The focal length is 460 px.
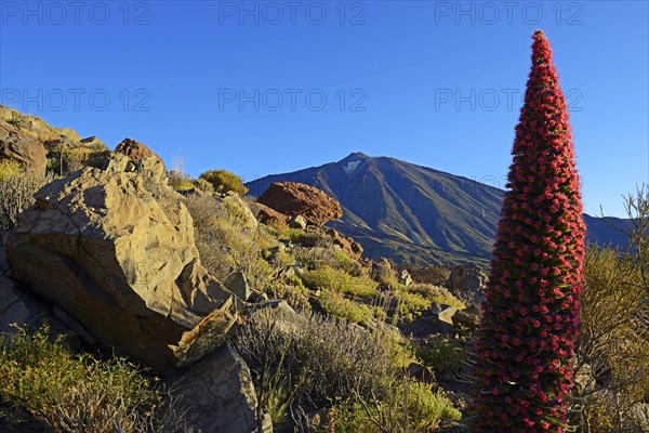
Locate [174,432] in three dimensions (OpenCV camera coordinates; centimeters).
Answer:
(-119, 171, 363)

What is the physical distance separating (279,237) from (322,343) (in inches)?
346

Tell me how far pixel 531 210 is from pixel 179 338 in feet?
10.6

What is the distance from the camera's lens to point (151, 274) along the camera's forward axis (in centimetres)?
426

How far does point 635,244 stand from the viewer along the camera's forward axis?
476 cm

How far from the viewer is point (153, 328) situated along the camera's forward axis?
4172 millimetres

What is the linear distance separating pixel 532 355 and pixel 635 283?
241 centimetres

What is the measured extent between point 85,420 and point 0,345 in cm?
132

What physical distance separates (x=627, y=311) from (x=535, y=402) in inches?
89.1

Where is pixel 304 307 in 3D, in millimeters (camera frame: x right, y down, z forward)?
(-300, 1372, 6871)

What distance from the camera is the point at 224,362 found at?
4.34 m

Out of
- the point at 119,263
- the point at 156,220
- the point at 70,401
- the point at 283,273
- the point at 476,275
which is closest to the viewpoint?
the point at 70,401

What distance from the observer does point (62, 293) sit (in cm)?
435

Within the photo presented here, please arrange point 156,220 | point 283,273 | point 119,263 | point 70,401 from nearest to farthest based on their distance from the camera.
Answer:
point 70,401 < point 119,263 < point 156,220 < point 283,273

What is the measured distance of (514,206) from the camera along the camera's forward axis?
3.59m

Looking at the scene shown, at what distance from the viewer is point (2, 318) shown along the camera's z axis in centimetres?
427

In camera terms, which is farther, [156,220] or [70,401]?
[156,220]

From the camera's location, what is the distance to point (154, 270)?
432cm

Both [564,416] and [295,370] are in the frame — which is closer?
[564,416]

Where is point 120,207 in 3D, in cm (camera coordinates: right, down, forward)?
(-200, -9, 448)

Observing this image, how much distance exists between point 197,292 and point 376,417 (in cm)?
208

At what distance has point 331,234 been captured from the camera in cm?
1605

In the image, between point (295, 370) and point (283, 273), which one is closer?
point (295, 370)
